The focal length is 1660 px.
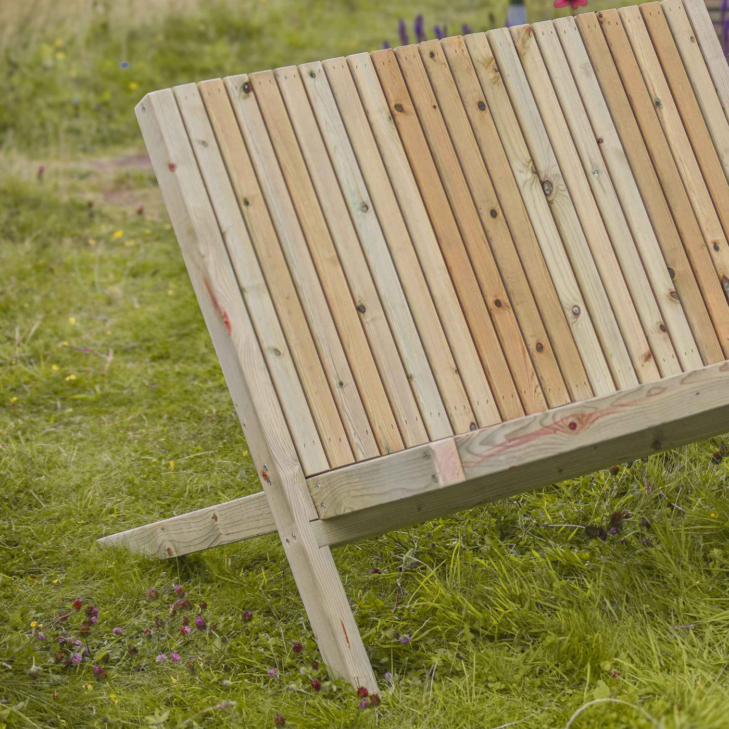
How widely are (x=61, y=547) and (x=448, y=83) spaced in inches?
89.4

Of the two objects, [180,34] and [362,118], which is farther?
[180,34]

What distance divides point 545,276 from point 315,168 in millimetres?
642

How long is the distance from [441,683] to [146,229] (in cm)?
739

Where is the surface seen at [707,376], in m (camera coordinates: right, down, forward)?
(0.84, 0.03, 4.07)

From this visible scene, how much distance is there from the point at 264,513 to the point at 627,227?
48.2 inches

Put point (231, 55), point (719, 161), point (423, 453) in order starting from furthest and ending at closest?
point (231, 55), point (719, 161), point (423, 453)

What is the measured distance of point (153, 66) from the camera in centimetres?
1416

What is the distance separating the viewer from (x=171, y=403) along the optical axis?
302 inches

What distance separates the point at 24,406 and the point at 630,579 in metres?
3.89

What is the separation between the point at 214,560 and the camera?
17.8ft

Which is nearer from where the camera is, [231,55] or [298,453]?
[298,453]

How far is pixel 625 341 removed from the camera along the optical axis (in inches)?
165

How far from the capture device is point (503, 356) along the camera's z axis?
4.09 metres

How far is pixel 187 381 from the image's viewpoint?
8.01m

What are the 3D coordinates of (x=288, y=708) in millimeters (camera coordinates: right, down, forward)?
(-183, 824, 3967)

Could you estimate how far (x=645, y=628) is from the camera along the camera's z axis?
4152 millimetres

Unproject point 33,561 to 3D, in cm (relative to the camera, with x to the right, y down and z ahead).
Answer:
(-109, 65, 544)

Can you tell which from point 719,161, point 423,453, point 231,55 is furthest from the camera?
point 231,55

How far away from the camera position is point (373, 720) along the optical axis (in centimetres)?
373

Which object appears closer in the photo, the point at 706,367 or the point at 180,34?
the point at 706,367

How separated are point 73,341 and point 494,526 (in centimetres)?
400

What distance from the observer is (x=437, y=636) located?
14.5 ft
